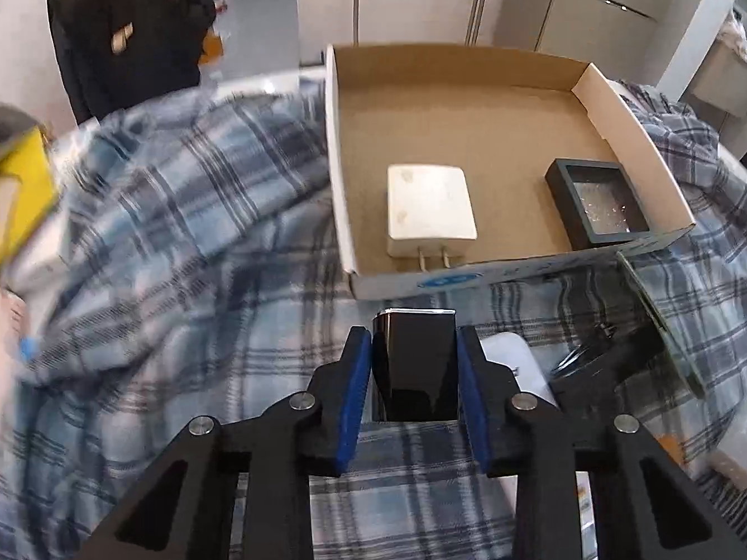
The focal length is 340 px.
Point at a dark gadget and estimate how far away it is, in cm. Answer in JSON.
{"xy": [613, 362], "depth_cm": 14.0}
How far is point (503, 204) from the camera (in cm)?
21.6
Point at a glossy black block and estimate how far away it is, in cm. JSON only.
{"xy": [413, 362], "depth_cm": 11.1}
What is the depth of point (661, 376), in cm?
16.9
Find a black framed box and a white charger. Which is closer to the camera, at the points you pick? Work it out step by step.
Black framed box: pixel (597, 200), depth ≈ 22.3 cm
White charger: pixel (430, 210), depth ≈ 18.3 cm
Depths: 18.3 < 22.3
Closer: white charger
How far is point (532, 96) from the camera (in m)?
0.280
